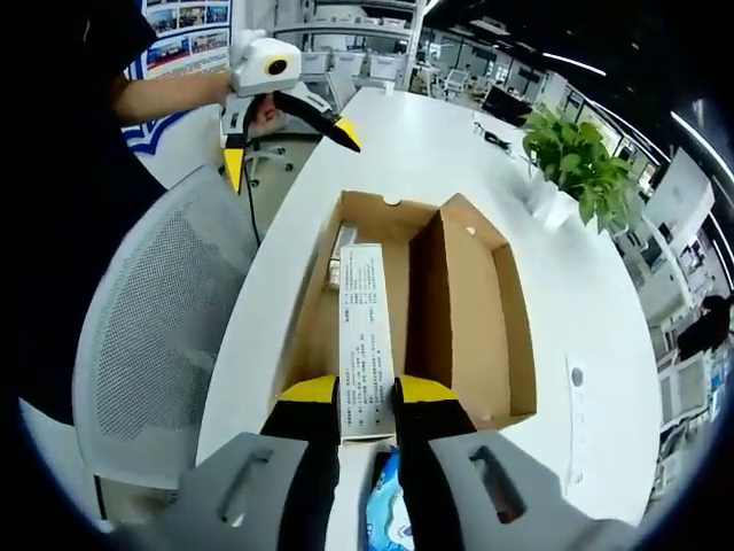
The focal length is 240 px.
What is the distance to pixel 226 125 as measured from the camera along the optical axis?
0.633 feet

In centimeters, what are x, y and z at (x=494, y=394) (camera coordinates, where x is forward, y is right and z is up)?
(24.2, 15.7, -15.2)

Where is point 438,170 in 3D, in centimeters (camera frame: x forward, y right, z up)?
(61.2, 19.6, 28.1)

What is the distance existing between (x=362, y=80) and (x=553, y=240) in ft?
6.678

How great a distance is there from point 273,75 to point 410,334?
381 millimetres

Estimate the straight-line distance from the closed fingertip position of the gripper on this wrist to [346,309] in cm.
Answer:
4.2

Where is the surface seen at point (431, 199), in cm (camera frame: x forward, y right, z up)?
(52.0, 14.4, 16.5)

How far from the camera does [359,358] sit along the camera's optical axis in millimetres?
119

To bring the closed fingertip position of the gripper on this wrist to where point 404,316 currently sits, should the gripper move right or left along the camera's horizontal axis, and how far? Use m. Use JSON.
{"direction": "right", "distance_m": 0.040}

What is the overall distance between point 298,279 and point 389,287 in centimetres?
13.8

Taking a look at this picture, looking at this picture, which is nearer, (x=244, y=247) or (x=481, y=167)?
(x=244, y=247)

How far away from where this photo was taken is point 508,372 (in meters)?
0.286

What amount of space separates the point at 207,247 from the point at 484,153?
0.929 meters

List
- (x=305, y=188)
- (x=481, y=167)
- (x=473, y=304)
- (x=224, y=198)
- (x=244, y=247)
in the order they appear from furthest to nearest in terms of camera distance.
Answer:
(x=481, y=167) → (x=305, y=188) → (x=244, y=247) → (x=224, y=198) → (x=473, y=304)

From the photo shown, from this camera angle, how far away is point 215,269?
348 millimetres

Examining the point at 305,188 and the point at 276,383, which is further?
the point at 305,188

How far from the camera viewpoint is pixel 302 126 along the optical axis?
6.789 ft

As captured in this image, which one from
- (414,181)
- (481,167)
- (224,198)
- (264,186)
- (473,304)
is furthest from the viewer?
(264,186)

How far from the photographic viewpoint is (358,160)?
23.06 inches

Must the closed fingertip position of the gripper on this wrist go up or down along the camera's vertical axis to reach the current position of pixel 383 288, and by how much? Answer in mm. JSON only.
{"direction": "up", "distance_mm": 45}

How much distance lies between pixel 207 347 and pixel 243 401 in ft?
0.438

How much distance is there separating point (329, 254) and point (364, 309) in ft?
0.720

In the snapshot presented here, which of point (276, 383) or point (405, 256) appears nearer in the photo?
point (276, 383)

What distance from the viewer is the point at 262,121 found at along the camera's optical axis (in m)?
0.264

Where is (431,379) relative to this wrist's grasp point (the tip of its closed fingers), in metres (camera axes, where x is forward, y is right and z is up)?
(0.118, 0.060, -0.066)

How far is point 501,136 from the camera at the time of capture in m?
0.989

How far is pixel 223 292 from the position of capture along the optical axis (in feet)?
1.214
